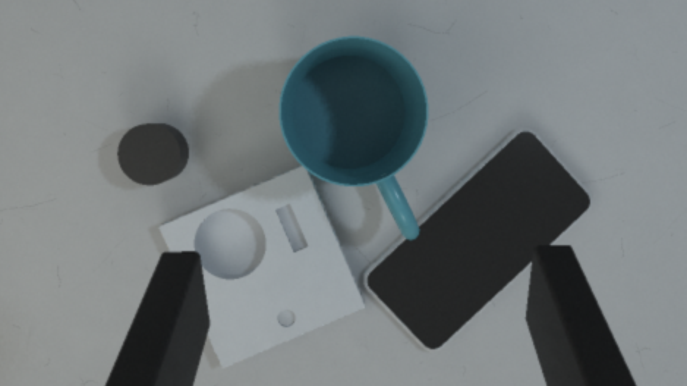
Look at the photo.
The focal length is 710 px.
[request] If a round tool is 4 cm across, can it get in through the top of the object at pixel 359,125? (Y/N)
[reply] Y
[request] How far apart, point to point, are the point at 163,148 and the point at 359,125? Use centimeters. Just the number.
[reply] 12
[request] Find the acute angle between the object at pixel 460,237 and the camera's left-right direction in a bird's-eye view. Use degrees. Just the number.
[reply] 43
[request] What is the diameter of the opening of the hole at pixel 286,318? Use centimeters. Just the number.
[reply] 1
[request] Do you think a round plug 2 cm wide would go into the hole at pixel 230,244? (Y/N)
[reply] Y
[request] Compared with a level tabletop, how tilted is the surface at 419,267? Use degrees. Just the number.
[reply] 0
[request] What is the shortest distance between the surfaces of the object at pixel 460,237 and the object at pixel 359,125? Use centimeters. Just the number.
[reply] 2
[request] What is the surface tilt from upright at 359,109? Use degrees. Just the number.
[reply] 90
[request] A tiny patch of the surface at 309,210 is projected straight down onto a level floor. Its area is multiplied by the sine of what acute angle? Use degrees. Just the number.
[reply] 90
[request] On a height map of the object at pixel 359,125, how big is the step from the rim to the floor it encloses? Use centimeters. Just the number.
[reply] 9
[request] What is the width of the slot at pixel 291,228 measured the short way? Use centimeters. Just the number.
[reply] 1
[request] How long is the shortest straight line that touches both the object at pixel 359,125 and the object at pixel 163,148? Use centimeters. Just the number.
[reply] 7
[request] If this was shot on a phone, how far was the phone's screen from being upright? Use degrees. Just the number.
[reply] 84
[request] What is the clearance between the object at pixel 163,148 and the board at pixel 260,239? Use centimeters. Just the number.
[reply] 2
